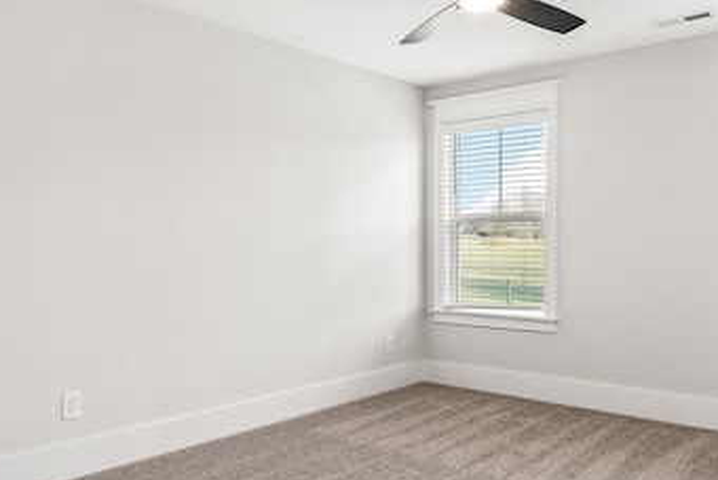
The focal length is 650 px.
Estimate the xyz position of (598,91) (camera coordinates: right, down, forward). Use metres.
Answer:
(1.66, -1.02, 4.34)

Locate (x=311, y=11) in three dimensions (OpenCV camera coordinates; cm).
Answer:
(-25, -128, 364)

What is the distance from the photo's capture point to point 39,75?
3.21 meters

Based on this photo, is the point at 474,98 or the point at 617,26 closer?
the point at 617,26

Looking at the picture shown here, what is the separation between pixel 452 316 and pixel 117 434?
266 centimetres

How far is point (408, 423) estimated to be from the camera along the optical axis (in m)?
4.09

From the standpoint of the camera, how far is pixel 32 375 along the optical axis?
3.20 meters

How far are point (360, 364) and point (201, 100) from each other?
2.20 meters

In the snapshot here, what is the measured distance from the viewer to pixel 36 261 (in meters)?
3.20

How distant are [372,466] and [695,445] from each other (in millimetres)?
1845

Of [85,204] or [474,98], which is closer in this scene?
[85,204]

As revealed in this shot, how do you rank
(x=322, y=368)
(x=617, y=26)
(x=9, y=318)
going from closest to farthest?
(x=9, y=318) → (x=617, y=26) → (x=322, y=368)

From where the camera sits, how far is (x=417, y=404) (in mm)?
4560

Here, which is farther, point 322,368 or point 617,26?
point 322,368

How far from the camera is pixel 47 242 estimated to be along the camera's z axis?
10.6 feet

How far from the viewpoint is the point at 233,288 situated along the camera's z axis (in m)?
4.01

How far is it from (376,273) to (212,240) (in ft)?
4.83

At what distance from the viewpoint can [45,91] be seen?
3228 millimetres

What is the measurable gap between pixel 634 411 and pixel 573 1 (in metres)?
2.61

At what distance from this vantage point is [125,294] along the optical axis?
3.52m

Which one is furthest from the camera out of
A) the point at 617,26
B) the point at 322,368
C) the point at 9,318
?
the point at 322,368

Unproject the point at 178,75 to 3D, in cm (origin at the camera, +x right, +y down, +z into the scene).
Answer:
(-100, -93, 373)

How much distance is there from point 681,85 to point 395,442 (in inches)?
111
